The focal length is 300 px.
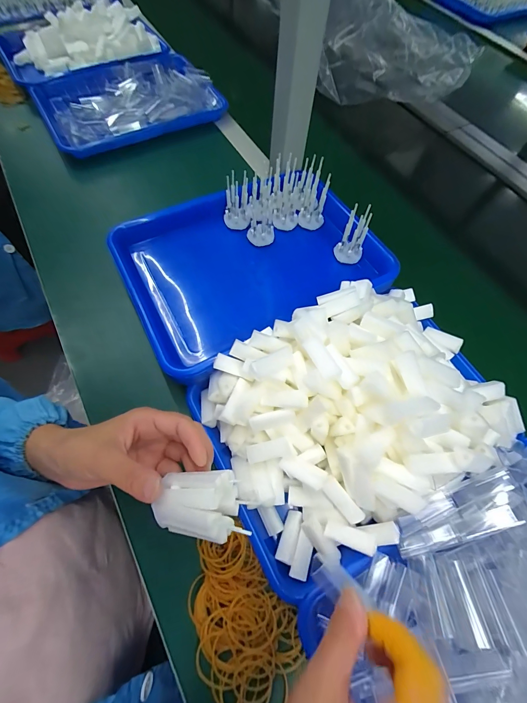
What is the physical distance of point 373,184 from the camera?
109.1cm

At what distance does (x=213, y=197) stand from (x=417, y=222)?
112.0 centimetres

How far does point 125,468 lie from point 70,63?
35.84 inches

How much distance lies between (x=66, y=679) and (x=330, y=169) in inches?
47.23

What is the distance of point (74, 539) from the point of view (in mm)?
277

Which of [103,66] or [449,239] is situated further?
[449,239]

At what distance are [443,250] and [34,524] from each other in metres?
1.59

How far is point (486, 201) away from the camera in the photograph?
1132 millimetres

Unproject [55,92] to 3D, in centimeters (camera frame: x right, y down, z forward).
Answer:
(-42.6, -53.2, 62.5)

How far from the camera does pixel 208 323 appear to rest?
566mm

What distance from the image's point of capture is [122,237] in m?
0.42

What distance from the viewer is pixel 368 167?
1019 mm

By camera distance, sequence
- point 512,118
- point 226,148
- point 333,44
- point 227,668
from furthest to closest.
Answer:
point 512,118 > point 333,44 > point 226,148 > point 227,668

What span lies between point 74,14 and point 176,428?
1060 millimetres

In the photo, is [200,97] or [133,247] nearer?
[133,247]

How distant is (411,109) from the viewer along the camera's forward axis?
2.457 ft

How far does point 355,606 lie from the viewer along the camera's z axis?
191 mm

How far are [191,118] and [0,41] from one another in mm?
554

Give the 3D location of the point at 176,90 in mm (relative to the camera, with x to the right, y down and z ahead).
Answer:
(-175, -524, 611)

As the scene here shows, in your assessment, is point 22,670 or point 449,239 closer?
point 22,670

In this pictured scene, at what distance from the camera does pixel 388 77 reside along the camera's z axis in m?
0.67

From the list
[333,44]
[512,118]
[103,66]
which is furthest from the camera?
[512,118]

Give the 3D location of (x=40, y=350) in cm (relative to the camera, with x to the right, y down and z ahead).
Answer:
(-84.6, -0.5, 115.7)
